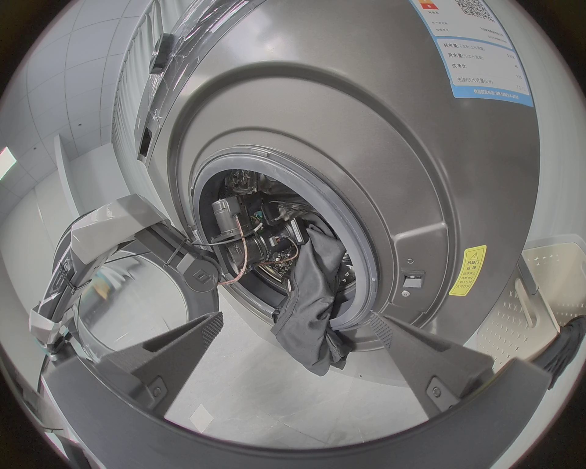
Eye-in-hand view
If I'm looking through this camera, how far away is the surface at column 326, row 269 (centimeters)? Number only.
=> 23.6
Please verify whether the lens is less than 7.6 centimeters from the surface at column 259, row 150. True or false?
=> false
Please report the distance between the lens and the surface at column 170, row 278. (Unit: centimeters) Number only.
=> 29.3
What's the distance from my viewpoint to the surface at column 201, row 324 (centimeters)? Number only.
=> 7.5
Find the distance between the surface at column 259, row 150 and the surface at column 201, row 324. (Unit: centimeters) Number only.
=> 14.0
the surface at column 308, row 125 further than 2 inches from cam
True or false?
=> true
